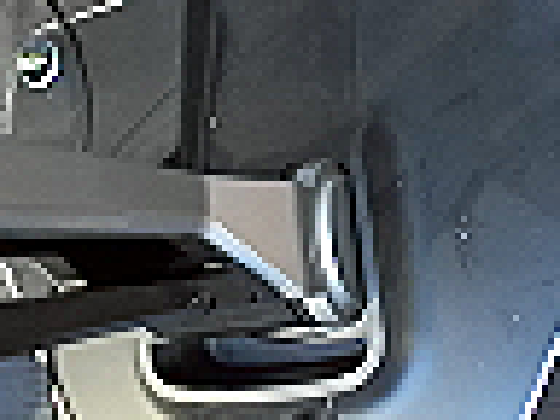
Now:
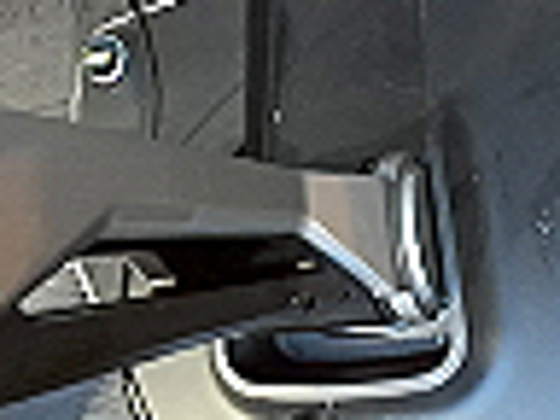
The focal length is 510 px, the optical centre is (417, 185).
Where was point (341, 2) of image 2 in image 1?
[278, 11]
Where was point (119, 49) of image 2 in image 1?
[55, 54]
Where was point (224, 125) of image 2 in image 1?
[156, 131]
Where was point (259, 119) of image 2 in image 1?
[195, 125]
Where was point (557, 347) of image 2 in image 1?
[471, 347]
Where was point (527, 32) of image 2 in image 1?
[451, 45]
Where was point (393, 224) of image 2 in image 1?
[310, 228]
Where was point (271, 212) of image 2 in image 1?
[168, 214]
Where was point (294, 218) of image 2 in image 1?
[195, 219]
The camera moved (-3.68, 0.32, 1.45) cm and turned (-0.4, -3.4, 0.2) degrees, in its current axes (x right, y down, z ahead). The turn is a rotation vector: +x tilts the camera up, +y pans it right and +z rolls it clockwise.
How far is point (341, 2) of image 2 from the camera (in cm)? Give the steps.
Match in image 1: (278, 11)
Lens distortion: small
With the camera's turn undone = (278, 11) rotated by (0.4, 3.4, -0.2) degrees = (309, 10)
Disparity in x = 309 - 341 = -32 px
Pixels from centre = 309 - 417 = -108 px
Depth = (focal length * move right - pixels from centre * move ahead) / disparity = (510 * (-3.68) - (-108) * 1.45) / (-32) = (-1876.8 - (-156.6)) / (-32) = -1720.2 / (-32) = 53.8 cm
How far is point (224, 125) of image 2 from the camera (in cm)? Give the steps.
Match in image 1: (156, 131)
Lens distortion: small
With the camera's turn undone = (156, 131) rotated by (0.4, 3.4, -0.2) degrees = (193, 130)
Disparity in x = 193 - 224 = -31 px
Pixels from centre = 193 - 417 = -224 px
Depth = (focal length * move right - pixels from centre * move ahead) / disparity = (510 * (-3.68) - (-224) * 1.45) / (-31) = (-1876.8 - (-324.8)) / (-31) = -1552 / (-31) = 50.1 cm
